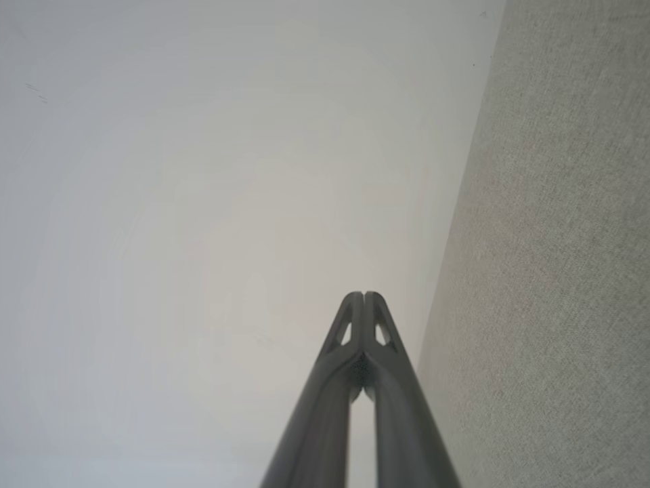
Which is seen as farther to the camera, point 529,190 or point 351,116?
point 351,116

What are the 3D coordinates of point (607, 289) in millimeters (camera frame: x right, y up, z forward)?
(134, -22, 144)

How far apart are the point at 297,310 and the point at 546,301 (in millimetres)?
539

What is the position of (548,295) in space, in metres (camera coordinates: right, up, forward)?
(0.137, -0.031, 0.191)

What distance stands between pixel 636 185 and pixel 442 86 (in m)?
0.44

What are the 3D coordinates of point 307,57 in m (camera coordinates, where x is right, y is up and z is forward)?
(-0.026, 0.275, 0.493)

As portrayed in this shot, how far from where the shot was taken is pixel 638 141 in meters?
0.13

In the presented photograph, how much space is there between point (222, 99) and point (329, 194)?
21.9 centimetres

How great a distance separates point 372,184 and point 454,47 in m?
0.24

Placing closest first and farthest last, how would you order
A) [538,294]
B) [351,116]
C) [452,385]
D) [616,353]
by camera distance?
1. [616,353]
2. [538,294]
3. [452,385]
4. [351,116]

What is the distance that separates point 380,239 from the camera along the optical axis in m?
0.62

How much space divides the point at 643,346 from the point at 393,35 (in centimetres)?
49.7

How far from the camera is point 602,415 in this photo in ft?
0.48

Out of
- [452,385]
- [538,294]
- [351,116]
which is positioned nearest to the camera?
[538,294]

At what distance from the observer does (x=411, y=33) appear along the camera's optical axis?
0.47m

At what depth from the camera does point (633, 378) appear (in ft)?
0.42

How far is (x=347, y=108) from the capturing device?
0.53m

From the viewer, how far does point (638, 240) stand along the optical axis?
128 millimetres

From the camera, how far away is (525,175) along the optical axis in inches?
8.72

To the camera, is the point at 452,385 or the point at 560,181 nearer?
the point at 560,181

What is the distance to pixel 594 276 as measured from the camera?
15.3 cm

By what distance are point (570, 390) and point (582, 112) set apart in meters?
0.15

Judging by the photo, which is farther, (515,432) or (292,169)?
(292,169)
